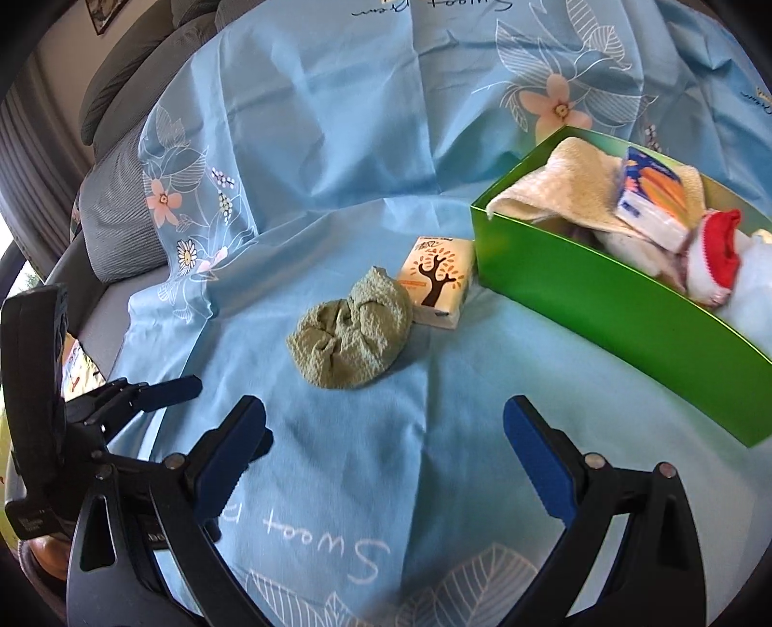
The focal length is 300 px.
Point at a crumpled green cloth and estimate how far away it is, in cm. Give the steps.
Position in the image: (352, 330)
Edges: (300, 372), (410, 298)
Apparent span = √((410 - 300)² + (372 - 298)²) = 133 px
Physical span ≈ 9.4 cm
Depth = focal length × physical span / apparent span = 300 × 9.4 / 133 = 21.2 cm
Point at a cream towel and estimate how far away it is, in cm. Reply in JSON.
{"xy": [555, 185], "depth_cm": 13.7}
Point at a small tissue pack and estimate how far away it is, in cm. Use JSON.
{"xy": [436, 282], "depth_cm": 20.5}
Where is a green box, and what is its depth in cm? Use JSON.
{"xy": [603, 294], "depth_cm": 13.0}
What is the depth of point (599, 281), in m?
0.13
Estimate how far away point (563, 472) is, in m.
0.06
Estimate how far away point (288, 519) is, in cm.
15.1
